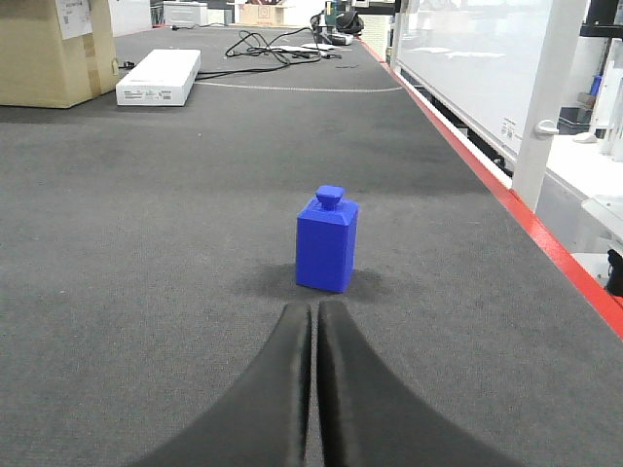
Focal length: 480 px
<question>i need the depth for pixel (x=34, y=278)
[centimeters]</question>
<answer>43.9 cm</answer>
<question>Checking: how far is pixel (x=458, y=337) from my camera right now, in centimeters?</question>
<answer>38.4 cm</answer>
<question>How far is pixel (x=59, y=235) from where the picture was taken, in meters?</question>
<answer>0.512 m</answer>
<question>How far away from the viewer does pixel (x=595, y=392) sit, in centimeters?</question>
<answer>33.6 cm</answer>
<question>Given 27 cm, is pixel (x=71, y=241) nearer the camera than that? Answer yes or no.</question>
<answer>no</answer>
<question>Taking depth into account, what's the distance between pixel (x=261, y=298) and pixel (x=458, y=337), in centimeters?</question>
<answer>16.6 cm</answer>
